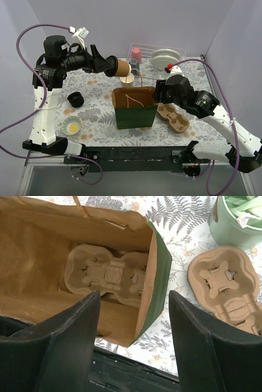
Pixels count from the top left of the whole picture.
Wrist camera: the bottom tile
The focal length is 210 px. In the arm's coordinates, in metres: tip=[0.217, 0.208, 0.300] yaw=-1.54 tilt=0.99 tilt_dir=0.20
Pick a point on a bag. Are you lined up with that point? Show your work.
Bag: pixel (46, 240)
Going straight down, the gripper lands at: (143, 295)
Gap right in the image ≈ -0.198 m
Gap up in the image ≈ 0.087 m
Image right, in the arm's axes = (cos(yaw), sin(yaw)) = (cos(-1.54), sin(-1.54)) = (0.031, -1.000)
Image up, in the arm's axes = (-sin(yaw), cos(yaw)) = (1.000, 0.031)
Move = gap right × image right + gap up × image up = -0.198 × (0.031, -1.000) + 0.087 × (1.000, 0.031) = (0.081, 0.201) m
Target = tip + move = (0.217, 0.208) + (0.081, 0.201) = (0.298, 0.409) m
Distance to move = √(0.081² + 0.201²) = 0.217 m
Lined up (within 0.02 m)? 0.217 ≥ 0.02, so no
